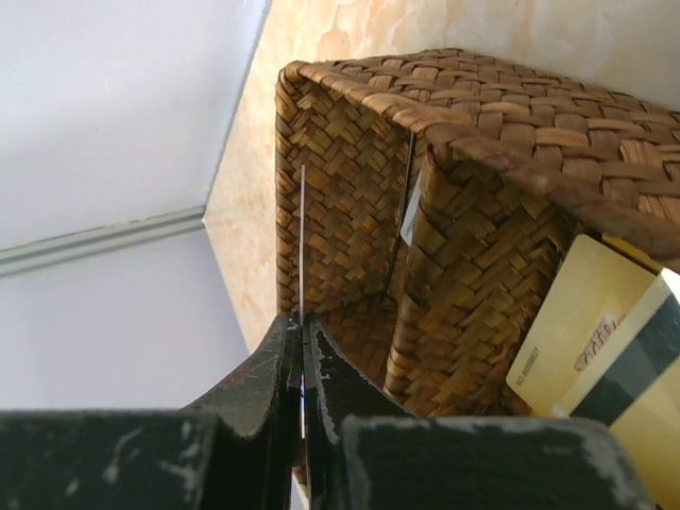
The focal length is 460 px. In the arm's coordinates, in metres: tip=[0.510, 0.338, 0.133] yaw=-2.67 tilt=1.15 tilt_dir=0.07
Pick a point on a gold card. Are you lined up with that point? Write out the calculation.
Gold card: pixel (602, 282)
Where the gripper would land, going straight down: (524, 257)
Error right in the image ≈ 0.033 m
Error up in the image ≈ 0.007 m (measured in the arm's xy plane; from this camera angle, the point appears below the landing spot)
Image right, in the arm's axes = (cos(yaw), sin(yaw)) = (cos(-2.67), sin(-2.67)) = (-0.891, -0.454)
Image up, in the arm's axes = (-sin(yaw), cos(yaw)) = (0.454, -0.891)
Move = error right · image right + error up · image up = 0.033 · (-0.891, -0.454) + 0.007 · (0.454, -0.891) = (-0.026, -0.021) m
Target = tip + move = (0.510, 0.338) + (-0.026, -0.021) = (0.484, 0.317) m
Length of the move = √((-0.026)² + (-0.021)²) = 0.033 m
Lined up (within 0.02 m)? 0.033 ≥ 0.02, so no
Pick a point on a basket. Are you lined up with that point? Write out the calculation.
Basket: pixel (549, 156)
Where the gripper would land, going straight down: (524, 257)
Error right in the image ≈ 0.045 m
Error up in the image ≈ 0.062 m
Image right, in the arm's axes = (cos(yaw), sin(yaw)) = (cos(-2.67), sin(-2.67)) = (-0.891, -0.454)
Image up, in the arm's axes = (-sin(yaw), cos(yaw)) = (0.454, -0.891)
Move = error right · image right + error up · image up = 0.045 · (-0.891, -0.454) + 0.062 · (0.454, -0.891) = (-0.012, -0.076) m
Target = tip + move = (0.510, 0.338) + (-0.012, -0.076) = (0.498, 0.262) m
Length of the move = √((-0.012)² + (-0.076)²) = 0.077 m
Lined up (within 0.02 m)? 0.077 ≥ 0.02, so no
